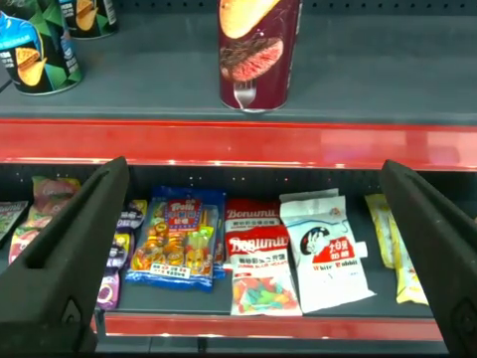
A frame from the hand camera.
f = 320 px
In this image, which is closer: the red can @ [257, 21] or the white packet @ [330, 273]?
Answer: the red can
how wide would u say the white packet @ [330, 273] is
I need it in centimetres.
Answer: 12.2 cm
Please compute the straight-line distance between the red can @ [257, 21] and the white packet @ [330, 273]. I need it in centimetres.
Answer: 49.4 cm
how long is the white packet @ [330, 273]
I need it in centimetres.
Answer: 21.1 cm
